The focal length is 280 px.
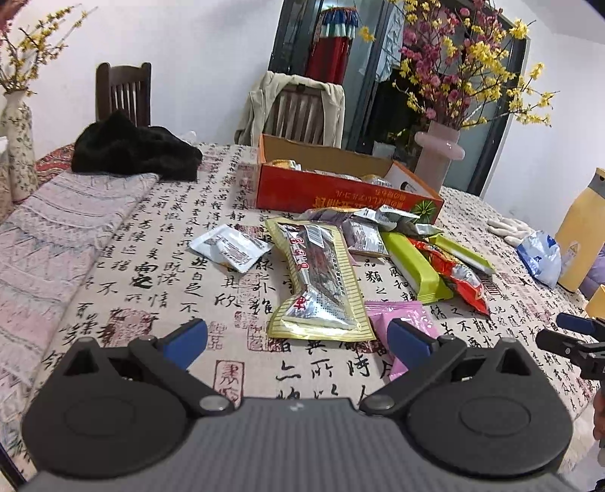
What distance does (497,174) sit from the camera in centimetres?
233.6

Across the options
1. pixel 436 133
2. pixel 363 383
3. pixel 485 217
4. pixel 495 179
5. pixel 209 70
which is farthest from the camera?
pixel 495 179

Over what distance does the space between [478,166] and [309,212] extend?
2.826 metres

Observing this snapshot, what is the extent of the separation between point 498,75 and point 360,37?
74.46 inches

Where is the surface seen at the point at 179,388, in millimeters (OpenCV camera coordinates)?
(-31, 36, 63)

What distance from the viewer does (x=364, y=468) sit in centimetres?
3.9

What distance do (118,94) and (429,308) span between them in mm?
1090

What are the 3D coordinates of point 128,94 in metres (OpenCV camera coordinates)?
(-0.648, -0.598, 0.815)

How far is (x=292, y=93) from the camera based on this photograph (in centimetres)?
130.6

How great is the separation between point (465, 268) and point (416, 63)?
1.734 feet

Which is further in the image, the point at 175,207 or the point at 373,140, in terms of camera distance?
the point at 373,140

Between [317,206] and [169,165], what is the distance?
26.7 centimetres

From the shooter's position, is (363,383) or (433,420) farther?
(363,383)

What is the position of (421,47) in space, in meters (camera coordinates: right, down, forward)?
(0.314, -0.517, 0.525)

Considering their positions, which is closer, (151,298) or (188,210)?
(151,298)

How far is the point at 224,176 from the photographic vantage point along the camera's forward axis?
19.89 inches

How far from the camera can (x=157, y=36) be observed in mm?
1212

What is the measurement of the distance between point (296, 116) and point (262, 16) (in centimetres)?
92.5

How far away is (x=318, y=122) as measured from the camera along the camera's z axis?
137.8 centimetres

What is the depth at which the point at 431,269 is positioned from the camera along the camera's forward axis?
333 mm

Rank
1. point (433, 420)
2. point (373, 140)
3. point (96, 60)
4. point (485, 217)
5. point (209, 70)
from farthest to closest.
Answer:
point (373, 140)
point (209, 70)
point (96, 60)
point (485, 217)
point (433, 420)

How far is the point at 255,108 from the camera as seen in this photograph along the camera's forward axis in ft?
4.246

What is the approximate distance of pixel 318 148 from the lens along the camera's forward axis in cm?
59.7
